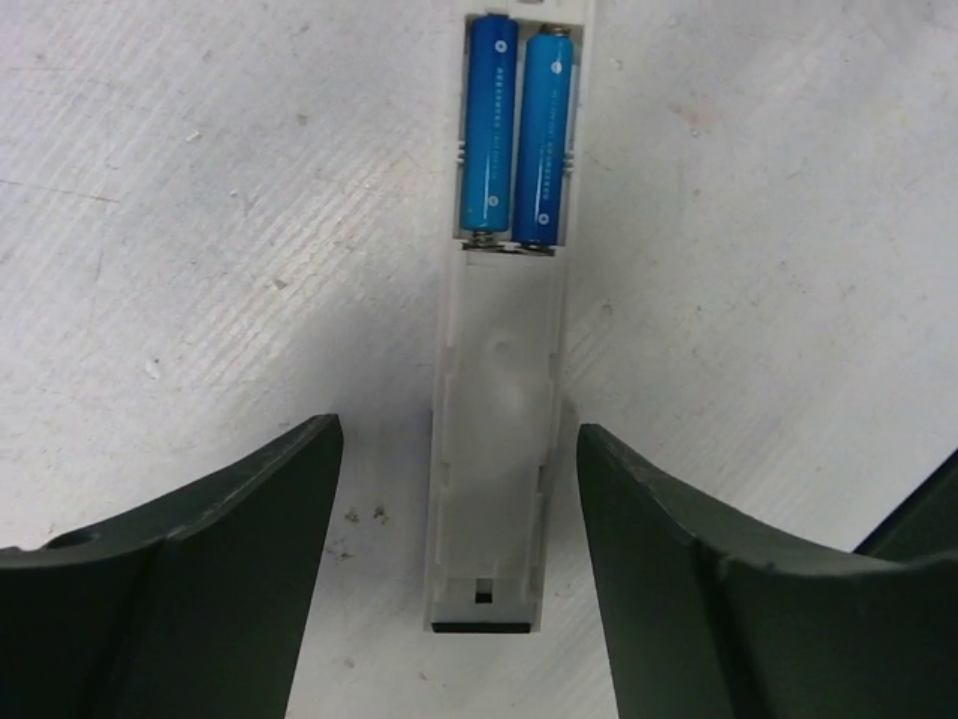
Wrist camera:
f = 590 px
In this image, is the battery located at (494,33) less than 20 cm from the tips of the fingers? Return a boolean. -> true
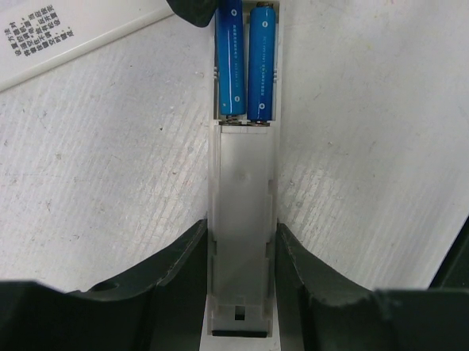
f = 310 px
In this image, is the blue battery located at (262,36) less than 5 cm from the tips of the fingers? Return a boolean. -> false
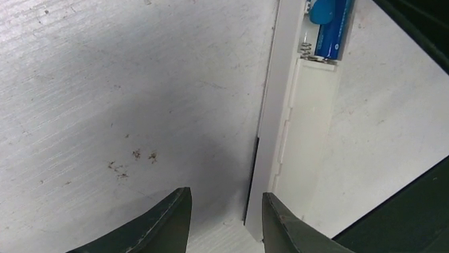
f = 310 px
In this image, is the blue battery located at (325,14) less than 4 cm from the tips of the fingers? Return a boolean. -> false
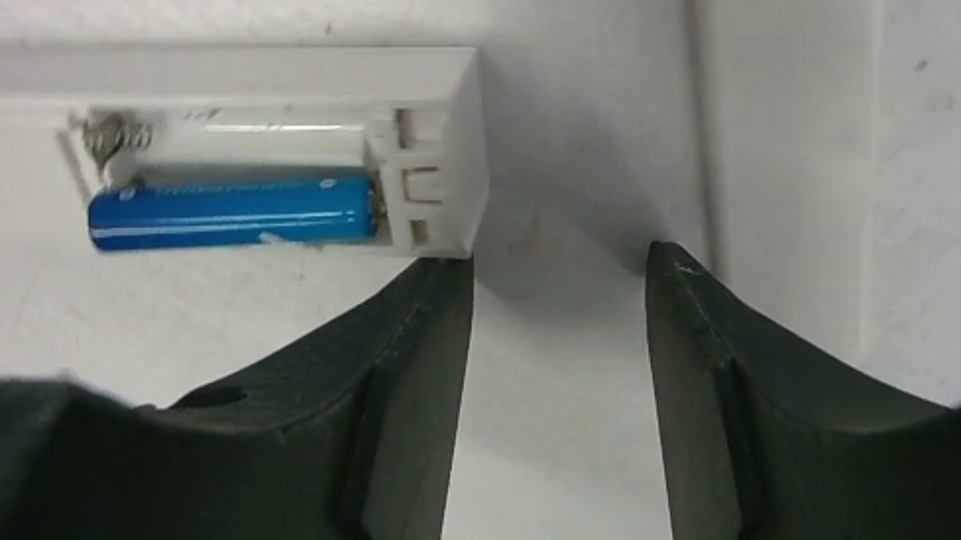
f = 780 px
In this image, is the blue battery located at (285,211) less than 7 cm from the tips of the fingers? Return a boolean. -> true
